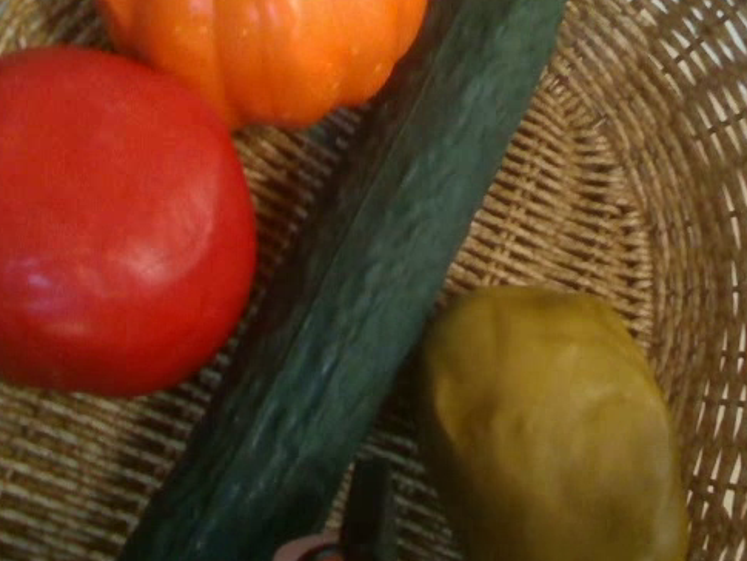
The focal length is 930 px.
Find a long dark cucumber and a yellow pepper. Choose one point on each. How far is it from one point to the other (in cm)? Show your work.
Long dark cucumber: pixel (351, 313), depth ≈ 21.1 cm
Yellow pepper: pixel (559, 453), depth ≈ 20.6 cm
Offset across the image ≈ 5.6 cm
Depth offset = 21.1 − 20.6 = 0.5 cm
Total distance = √(offset across the image² + depth offset²) = √(5.6² + 0.5²) = 5.6 cm
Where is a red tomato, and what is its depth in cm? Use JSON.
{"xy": [83, 222], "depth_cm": 18.4}
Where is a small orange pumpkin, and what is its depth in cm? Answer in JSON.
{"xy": [261, 22], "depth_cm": 20.7}
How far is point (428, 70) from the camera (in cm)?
24.1
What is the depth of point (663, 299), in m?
0.282
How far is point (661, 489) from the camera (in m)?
0.209
